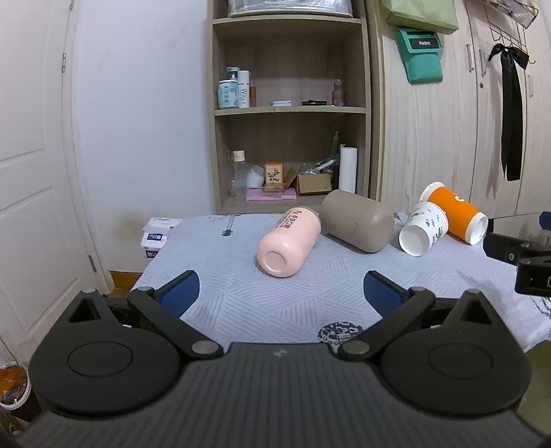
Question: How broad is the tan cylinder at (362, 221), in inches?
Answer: roughly 2.8 inches

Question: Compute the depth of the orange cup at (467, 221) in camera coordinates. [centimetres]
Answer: roughly 35.5 centimetres

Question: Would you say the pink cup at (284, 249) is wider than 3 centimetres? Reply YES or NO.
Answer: YES

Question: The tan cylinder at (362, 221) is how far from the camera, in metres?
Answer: roughly 0.342 metres

